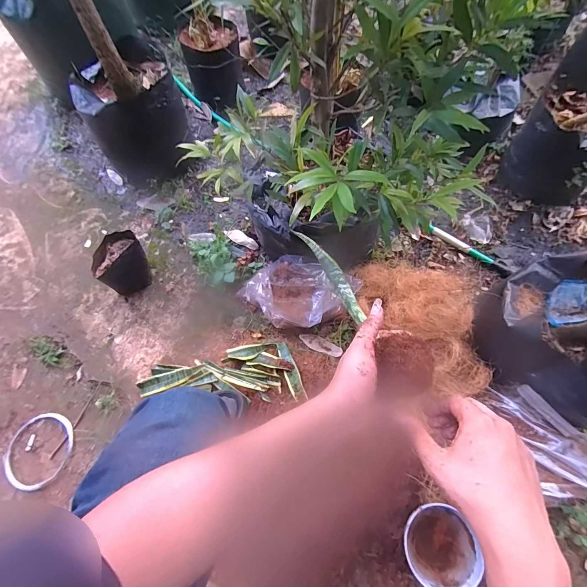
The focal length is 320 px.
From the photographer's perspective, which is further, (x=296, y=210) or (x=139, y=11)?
(x=139, y=11)

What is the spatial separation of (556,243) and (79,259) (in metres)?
1.49

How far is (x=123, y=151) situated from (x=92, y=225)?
0.28 meters

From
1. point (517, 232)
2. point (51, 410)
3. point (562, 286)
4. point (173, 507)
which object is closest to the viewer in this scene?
point (173, 507)

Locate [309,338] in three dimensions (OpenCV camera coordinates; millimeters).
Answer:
(46, 126, 894)

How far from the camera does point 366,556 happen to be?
66.1 centimetres

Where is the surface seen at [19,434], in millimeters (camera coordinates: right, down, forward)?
(-687, 353, 804)

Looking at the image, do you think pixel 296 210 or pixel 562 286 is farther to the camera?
pixel 562 286

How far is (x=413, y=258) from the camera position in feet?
3.25

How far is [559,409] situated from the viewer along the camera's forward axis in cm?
58.6

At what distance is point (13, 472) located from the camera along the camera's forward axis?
2.547ft

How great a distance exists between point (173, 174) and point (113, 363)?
67.0cm

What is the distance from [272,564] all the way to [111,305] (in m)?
0.77

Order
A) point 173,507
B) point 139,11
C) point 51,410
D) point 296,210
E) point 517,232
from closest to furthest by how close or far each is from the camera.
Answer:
point 173,507, point 296,210, point 51,410, point 517,232, point 139,11

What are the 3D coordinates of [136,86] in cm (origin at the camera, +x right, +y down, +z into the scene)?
(-49.4, -65.0, 100.7)

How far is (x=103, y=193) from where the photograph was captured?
116.8 centimetres

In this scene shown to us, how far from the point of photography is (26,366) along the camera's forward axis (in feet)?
2.85

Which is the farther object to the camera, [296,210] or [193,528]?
[296,210]

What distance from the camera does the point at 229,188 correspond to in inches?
45.22

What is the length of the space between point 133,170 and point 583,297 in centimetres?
136.8

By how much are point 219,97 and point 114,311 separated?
970mm

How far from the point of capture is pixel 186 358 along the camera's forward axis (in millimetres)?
874

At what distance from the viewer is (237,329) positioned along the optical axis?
0.89 m
